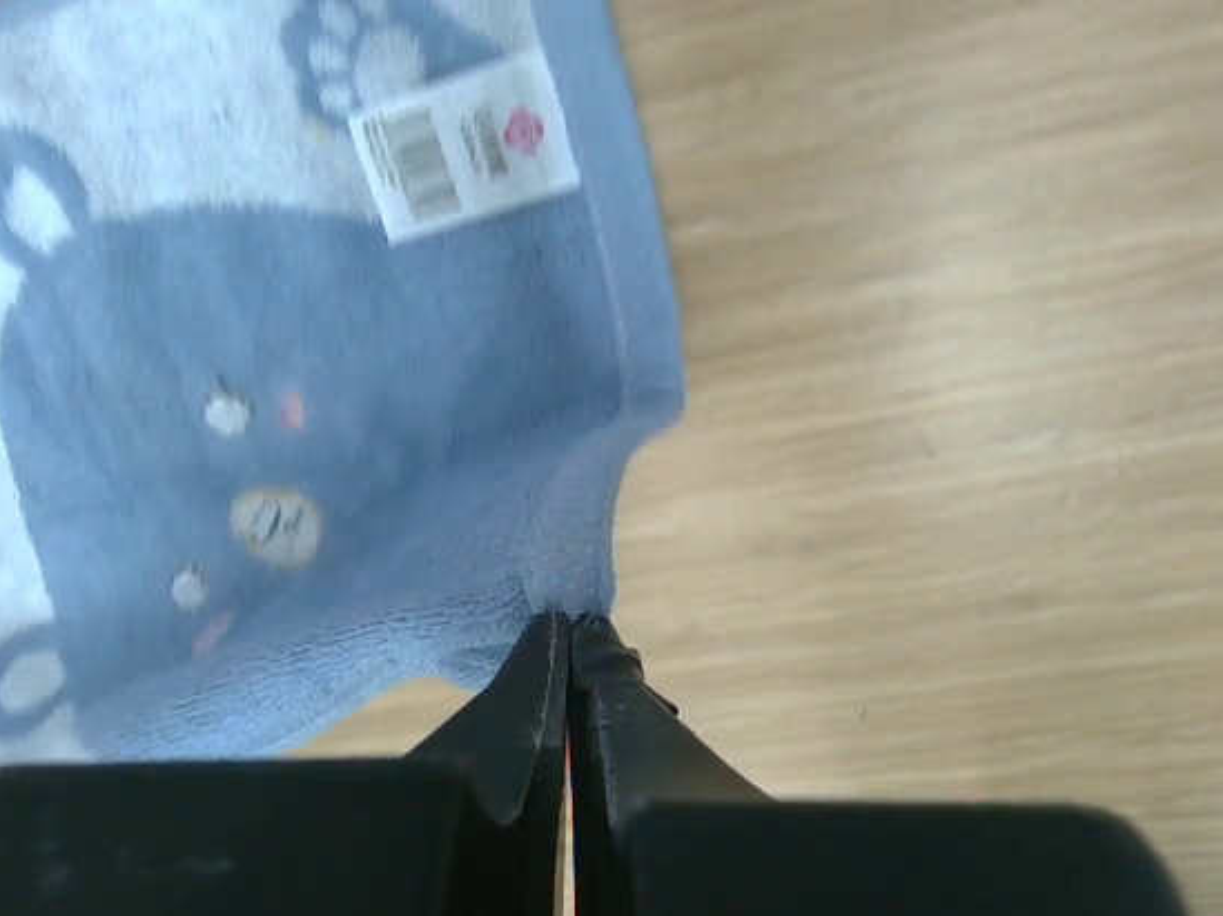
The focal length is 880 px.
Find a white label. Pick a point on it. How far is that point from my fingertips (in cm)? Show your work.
Where the fingertips would meet: pixel (570, 639), depth ≈ 14.9 cm
White label: pixel (464, 148), depth ≈ 20.8 cm
Ahead = object depth - fingertip depth = 20.8 - 14.9 = 5.9 cm
Right of the fingertips ≈ -2.7 cm
Down from the fingertips ≈ -11.0 cm
Straight-line distance = √(ahead² + right² + down²) = √(5.9² + (-2.7)² + (-11.0)²) = 12.8 cm
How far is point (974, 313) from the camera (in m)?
0.210
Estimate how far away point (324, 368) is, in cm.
23.5
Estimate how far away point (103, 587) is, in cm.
27.3
